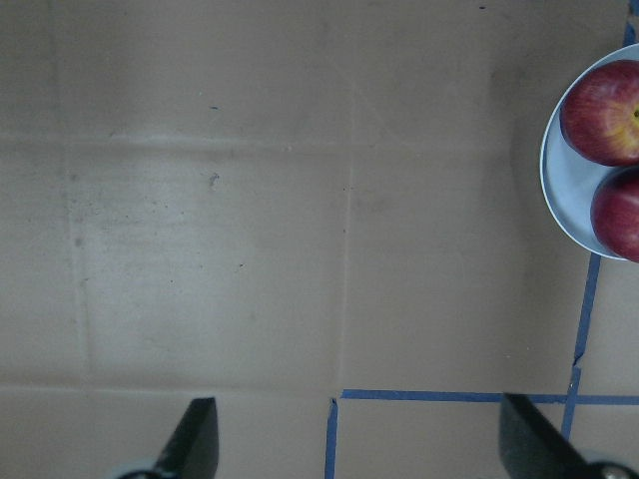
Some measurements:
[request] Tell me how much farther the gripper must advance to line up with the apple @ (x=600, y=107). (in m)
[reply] roughly 0.192 m
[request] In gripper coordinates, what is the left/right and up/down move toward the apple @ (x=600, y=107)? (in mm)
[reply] right: 190 mm; up: 133 mm
